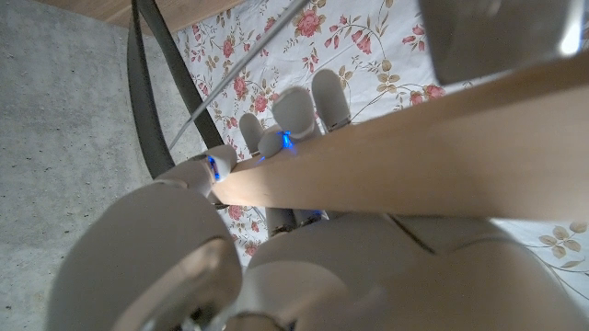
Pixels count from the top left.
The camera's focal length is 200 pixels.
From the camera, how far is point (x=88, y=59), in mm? Roughly 634 millimetres.
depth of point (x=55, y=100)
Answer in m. Roughly 0.581 metres.
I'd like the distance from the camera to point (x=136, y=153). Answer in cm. Roughly 75.7 centimetres.
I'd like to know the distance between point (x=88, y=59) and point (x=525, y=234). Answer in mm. Roughly 1168 millimetres.
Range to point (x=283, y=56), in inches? Roughly 22.8 inches.
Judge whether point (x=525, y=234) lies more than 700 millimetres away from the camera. No.
